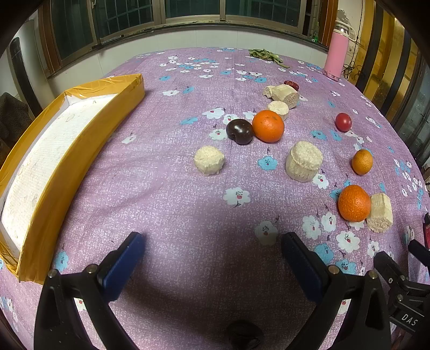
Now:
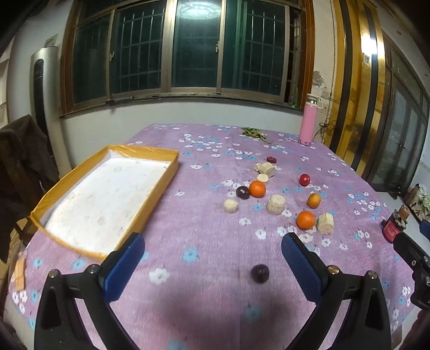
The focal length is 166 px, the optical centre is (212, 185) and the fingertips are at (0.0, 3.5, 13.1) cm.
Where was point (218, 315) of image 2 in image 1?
out of view
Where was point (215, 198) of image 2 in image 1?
[185, 142]
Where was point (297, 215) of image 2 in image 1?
[340, 190]
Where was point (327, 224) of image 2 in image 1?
[383, 219]
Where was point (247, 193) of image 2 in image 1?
[248, 134]
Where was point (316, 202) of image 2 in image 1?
[365, 166]
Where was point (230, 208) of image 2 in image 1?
[207, 166]
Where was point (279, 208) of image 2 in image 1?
[311, 171]
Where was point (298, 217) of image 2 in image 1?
[344, 196]
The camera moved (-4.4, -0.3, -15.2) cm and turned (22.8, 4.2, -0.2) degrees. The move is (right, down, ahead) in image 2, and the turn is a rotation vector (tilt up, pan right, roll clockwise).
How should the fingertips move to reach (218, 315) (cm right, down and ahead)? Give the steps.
In image 1: out of view, so can't triangulate
Depth ~ 14.1 cm
Right of the camera ~ 0.6 cm
Down from the camera ~ 14.3 cm
From the fingertips = (right, down, depth) - fingertips = (0.6, 14.3, 14.1) - (0.0, 3.5, 13.1) = (0.6, 10.8, 1.0) cm
Between the fingers? no
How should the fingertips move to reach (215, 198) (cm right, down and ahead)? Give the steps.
In image 1: (185, 142)
Lens distortion: small
With the camera's turn undone = (185, 142) rotated by (-22.8, -4.2, 0.2) degrees = (173, 209)
Shift in x = 173 - 215 = -42 px
Pixels from centre = 173 - 212 = -39 px
Depth = (focal length * move right - pixels from centre * move ahead) / shift = (166 * (-4.4) - (-39) * (-15.2)) / (-42) = (-730.4 - 592.8) / (-42) = -1323.2 / (-42) = 31.5 cm
Right of the camera = (x - centre x) * depth / focal length = (215 - 212) * 31.5 / 166 = 0.6 cm
Down from the camera = (y - centre y) * depth / focal length = (198 - 185) * 31.5 / 166 = 2.5 cm
From the fingertips = (right, down, depth) - fingertips = (0.6, 2.5, 31.5) - (0.0, 3.5, 13.1) = (0.6, -1.0, 18.4) cm
Between the fingers? no
